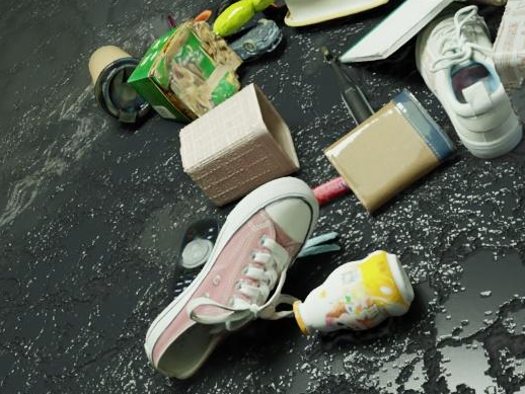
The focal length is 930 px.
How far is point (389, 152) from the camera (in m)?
0.965
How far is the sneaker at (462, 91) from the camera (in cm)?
100.2
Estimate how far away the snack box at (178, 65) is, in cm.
123.6
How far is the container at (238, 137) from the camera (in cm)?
108.7
